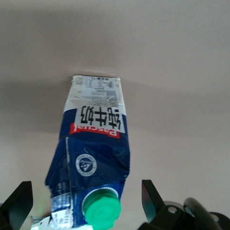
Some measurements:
Input: How far do the arm's fingertips sit from the milk seen at 94,139? Reply in plain English.
Output: It measures 4.0 centimetres.
